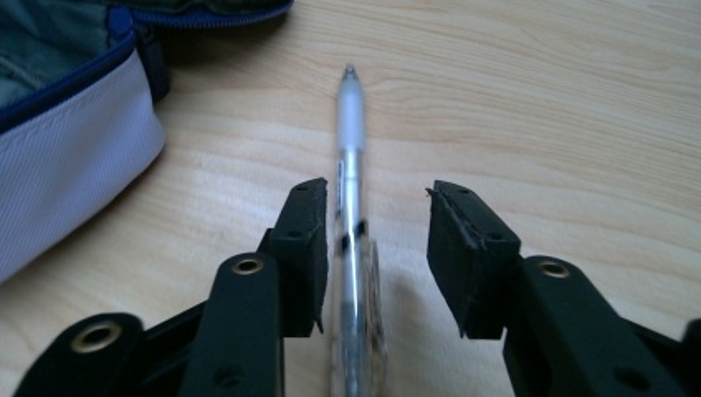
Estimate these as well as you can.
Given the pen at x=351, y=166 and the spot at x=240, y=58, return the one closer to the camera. The pen at x=351, y=166 sits closer.
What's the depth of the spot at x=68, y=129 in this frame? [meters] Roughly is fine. That's 0.10 m.
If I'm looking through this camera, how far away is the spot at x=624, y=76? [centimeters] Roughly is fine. Maybe 18 cm.
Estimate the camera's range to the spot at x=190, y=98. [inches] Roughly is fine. It's roughly 6 in from the lens.
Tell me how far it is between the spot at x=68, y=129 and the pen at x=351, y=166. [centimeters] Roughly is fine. Approximately 9 cm.
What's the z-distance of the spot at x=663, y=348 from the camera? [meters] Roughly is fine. Maybe 0.06 m.
